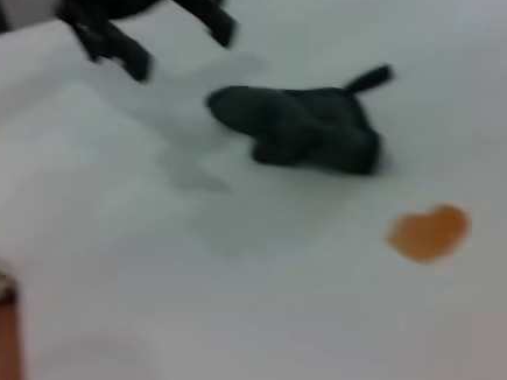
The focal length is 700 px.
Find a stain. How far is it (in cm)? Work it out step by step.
Location: (430, 237)
Edges: (392, 246), (469, 224)
Apparent size = √((469 - 392)² + (246 - 224)²) = 80 px
Real size ≈ 4.4 cm
Depth = focal length · real size / apparent size = 700 · 4.4 / 80 = 38.5 cm
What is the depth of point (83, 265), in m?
0.425
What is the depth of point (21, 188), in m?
0.510
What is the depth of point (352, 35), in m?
0.617
